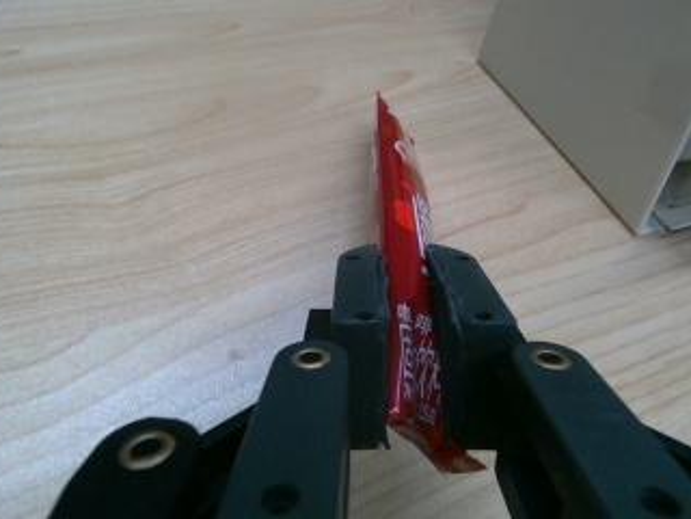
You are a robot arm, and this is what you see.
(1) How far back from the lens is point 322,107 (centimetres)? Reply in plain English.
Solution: 20.6 cm, roughly.
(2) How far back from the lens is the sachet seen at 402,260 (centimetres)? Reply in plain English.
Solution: 10.1 cm, roughly.
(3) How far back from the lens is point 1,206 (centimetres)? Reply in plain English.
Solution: 15.6 cm, roughly.
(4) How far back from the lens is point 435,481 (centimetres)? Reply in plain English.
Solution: 11.9 cm, roughly.
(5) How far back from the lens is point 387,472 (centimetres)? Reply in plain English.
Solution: 12.0 cm, roughly.
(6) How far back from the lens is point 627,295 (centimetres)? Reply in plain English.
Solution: 16.1 cm, roughly.
